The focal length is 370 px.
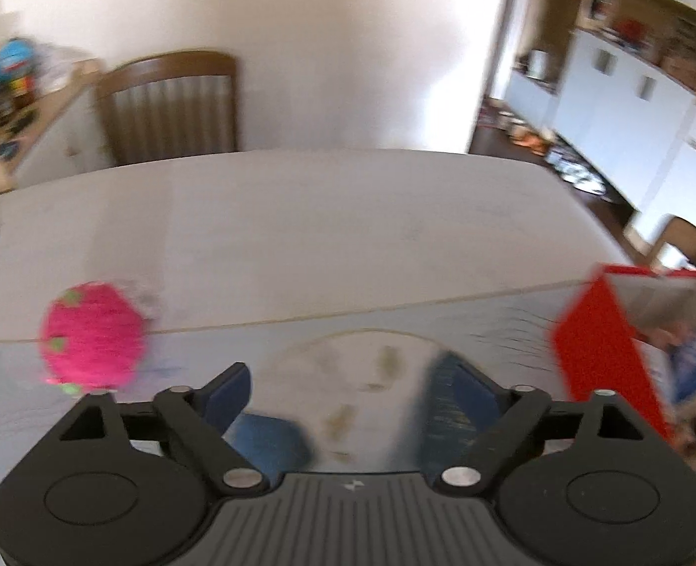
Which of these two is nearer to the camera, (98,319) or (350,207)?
(98,319)

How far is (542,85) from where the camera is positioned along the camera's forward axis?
2.230 meters

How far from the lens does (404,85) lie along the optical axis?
1145mm

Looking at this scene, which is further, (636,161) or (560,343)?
(636,161)

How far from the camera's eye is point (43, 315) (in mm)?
307

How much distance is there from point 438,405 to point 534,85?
288.8 cm

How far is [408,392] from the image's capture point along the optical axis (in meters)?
0.304

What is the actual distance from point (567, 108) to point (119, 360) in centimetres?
277.1

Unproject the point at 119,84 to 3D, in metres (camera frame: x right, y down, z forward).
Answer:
(-0.658, -0.566, 0.810)

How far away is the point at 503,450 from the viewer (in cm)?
6.7

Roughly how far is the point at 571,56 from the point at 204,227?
2.633 metres

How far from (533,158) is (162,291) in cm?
257.7

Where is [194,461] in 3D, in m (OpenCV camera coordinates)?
(-0.032, 0.037, 0.066)

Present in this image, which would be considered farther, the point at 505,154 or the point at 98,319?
the point at 505,154

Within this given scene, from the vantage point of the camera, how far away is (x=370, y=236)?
0.425 meters

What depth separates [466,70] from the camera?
1.125 meters

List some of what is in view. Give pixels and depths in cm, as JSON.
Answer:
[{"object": "pale marble-look table", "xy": [337, 226], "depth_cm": 43.1}]

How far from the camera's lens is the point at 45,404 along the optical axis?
0.248 m
